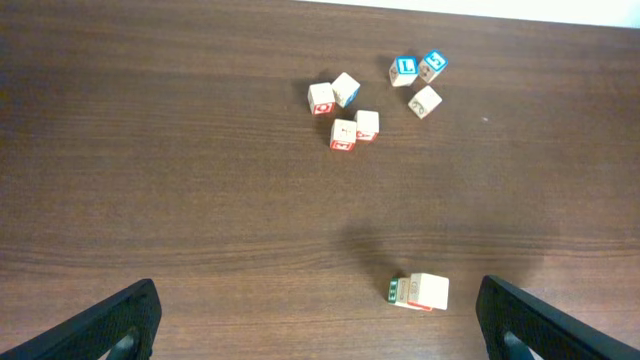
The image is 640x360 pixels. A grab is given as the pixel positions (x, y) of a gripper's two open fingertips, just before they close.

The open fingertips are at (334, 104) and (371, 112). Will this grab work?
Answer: No

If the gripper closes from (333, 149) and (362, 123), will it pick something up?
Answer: No

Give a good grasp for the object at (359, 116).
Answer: [[343, 112], [359, 158]]

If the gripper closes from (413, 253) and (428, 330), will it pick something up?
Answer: Yes

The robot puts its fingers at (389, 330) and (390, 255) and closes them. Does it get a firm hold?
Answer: No

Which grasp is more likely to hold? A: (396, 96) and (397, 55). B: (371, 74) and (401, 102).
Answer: A

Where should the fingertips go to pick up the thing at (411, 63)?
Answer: [[382, 65], [411, 92]]

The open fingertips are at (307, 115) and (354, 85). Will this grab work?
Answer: Yes

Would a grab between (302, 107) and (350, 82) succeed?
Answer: Yes

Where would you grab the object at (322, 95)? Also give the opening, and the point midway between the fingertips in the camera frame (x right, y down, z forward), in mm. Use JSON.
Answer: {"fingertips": [[305, 88], [357, 105]], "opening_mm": 80, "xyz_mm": [15, -122, 472]}

